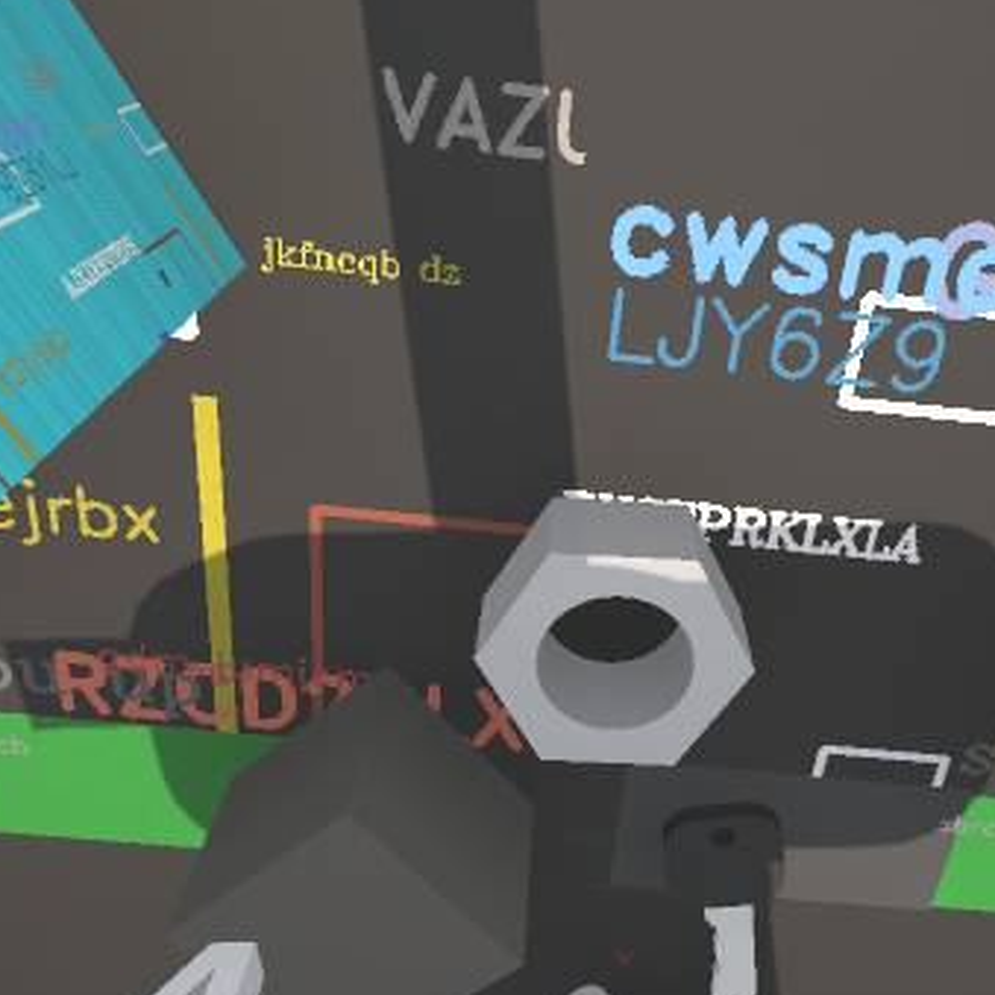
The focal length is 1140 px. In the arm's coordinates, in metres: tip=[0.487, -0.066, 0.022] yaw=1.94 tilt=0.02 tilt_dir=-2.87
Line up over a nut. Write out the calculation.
Nut: at (629, 691)
Spot straight below the gripper: (666, 619)
Error right in the picture ≈ -0.006 m
Error up in the picture ≈ -0.007 m
Picture right, in the arm's axes = (cos(yaw), sin(yaw)) = (cos(1.94), sin(1.94)) = (-0.361, 0.933)
Picture up, in the arm's axes = (-sin(yaw), cos(yaw)) = (-0.933, -0.361)
Move = error right · picture right + error up · picture up = -0.006 · (-0.361, 0.933) + (-0.007) · (-0.933, -0.361) = (0.009, -0.003) m
Target = tip + move = (0.487, -0.066) + (0.009, -0.003) = (0.496, -0.069) m
Distance to move = √(0.009² + (-0.003)²) = 0.009 m
Lined up before the move (within 0.02 m)? 0.009 < 0.02, so yes
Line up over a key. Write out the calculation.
Key: at (726, 881)
Spot straight below the gripper: (666, 619)
Error right in the picture ≈ 0.010 m
Error up in the picture ≈ -0.048 m
Picture right, in the arm's axes = (cos(yaw), sin(yaw)) = (cos(1.94), sin(1.94)) = (-0.361, 0.933)
Picture up, in the arm's axes = (-sin(yaw), cos(yaw)) = (-0.933, -0.361)
Move = error right · picture right + error up · picture up = 0.010 · (-0.361, 0.933) + (-0.048) · (-0.933, -0.361) = (0.041, 0.027) m
Target = tip + move = (0.487, -0.066) + (0.041, 0.027) = (0.528, -0.039) m
Distance to move = √(0.041² + 0.027²) = 0.049 m
Lined up before the move (within 0.02 m)? 0.049 ≥ 0.02, so no
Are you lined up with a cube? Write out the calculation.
Cube: at (365, 870)
Spot straight below the gripper: (666, 619)
Error right in the picture ≈ -0.041 m
Error up in the picture ≈ -0.016 m
Picture right, in the arm's axes = (cos(yaw), sin(yaw)) = (cos(1.94), sin(1.94)) = (-0.361, 0.933)
Picture up, in the arm's axes = (-sin(yaw), cos(yaw)) = (-0.933, -0.361)
Move = error right · picture right + error up · picture up = -0.041 · (-0.361, 0.933) + (-0.016) · (-0.933, -0.361) = (0.030, -0.032) m
Target = tip + move = (0.487, -0.066) + (0.030, -0.032) = (0.517, -0.098) m
Distance to move = √(0.030² + (-0.032)²) = 0.044 m
Lined up (within 0.02 m)? 0.044 ≥ 0.02, so no
